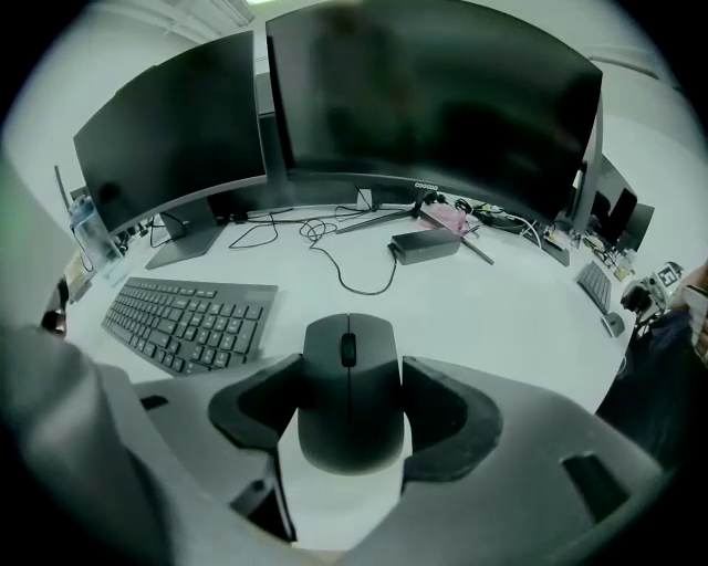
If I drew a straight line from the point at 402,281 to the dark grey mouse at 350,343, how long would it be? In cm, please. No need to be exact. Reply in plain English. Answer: approx 17 centimeters
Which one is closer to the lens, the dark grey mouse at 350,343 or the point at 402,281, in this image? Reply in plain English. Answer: The dark grey mouse at 350,343 sits closer.
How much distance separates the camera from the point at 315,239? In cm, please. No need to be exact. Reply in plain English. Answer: Around 33 centimeters.
